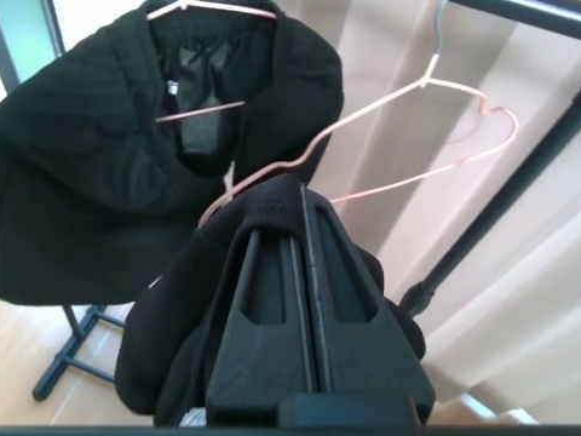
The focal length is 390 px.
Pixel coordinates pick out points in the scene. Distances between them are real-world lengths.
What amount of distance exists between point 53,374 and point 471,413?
1.300m

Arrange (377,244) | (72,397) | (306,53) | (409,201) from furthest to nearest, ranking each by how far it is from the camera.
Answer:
(72,397) > (377,244) > (409,201) > (306,53)

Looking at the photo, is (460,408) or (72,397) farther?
(460,408)

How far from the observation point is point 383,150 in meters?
0.756

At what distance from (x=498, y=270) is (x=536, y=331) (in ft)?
0.711

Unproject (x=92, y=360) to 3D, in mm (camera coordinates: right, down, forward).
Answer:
(-607, 436, 1155)

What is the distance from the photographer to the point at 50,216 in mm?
454

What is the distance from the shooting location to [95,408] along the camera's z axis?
107.4cm

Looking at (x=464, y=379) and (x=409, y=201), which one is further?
(x=464, y=379)

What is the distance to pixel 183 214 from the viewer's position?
20.34 inches

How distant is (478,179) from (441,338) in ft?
1.744

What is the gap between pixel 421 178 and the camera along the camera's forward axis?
69.7 cm

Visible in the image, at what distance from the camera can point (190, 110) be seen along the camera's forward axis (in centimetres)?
48.7

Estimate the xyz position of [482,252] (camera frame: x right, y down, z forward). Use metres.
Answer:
(0.386, 0.069, 0.813)

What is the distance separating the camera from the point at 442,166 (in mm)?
670

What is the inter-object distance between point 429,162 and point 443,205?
0.115 metres

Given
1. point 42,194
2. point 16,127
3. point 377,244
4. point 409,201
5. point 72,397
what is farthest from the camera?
point 72,397

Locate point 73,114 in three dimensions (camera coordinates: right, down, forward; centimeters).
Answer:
(-22.2, -10.6, 38.2)

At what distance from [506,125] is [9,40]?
3.462 feet

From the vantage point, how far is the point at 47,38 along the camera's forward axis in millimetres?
978

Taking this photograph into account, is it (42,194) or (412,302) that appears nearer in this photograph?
(42,194)

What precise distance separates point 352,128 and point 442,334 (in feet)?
2.077

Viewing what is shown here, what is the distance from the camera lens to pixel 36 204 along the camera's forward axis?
43.7cm
